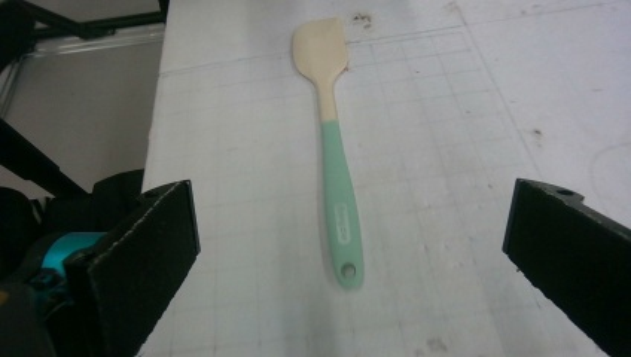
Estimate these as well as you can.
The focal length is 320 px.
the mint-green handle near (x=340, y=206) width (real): 1.8 cm
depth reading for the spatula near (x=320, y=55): 25.1 cm
